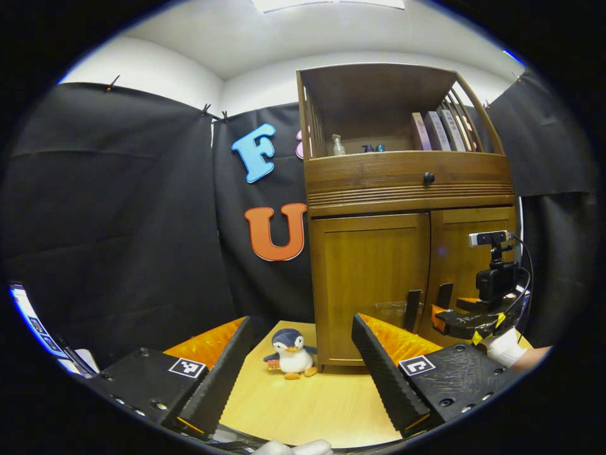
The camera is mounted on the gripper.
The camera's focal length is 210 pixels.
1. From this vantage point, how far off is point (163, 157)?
667mm, roughly.
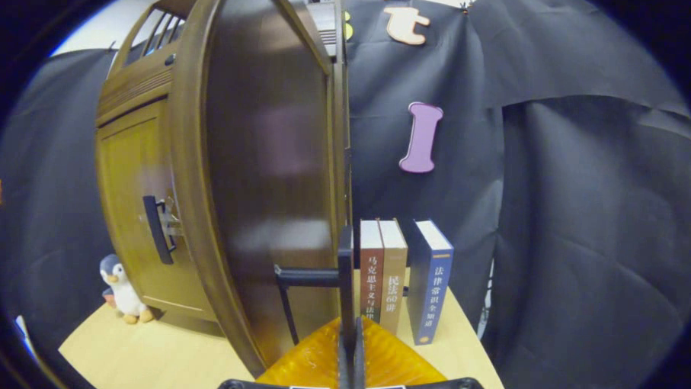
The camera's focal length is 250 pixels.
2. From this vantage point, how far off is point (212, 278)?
89mm, roughly.
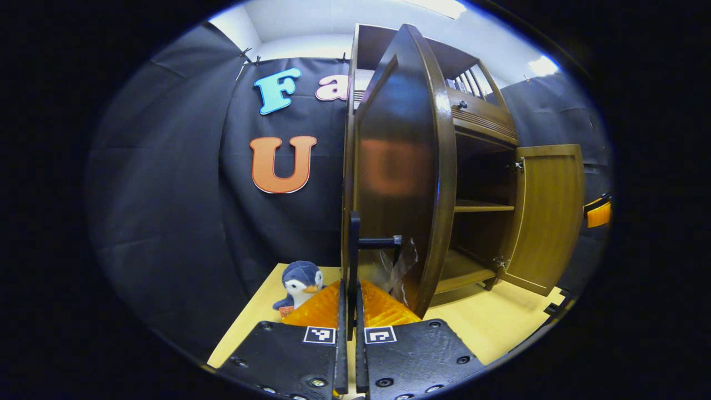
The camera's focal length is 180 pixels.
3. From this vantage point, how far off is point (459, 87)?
517mm, roughly.
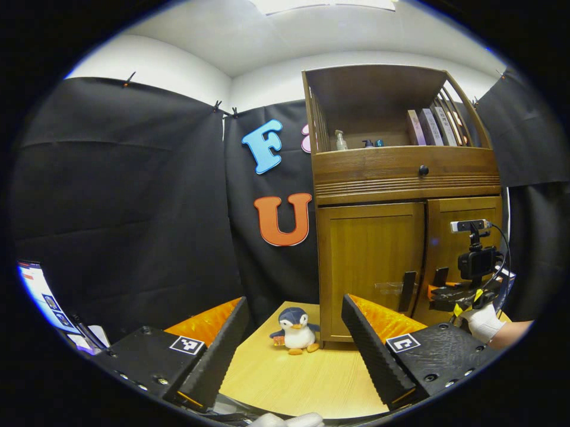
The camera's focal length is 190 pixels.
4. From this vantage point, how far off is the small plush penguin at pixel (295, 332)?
494mm, roughly.
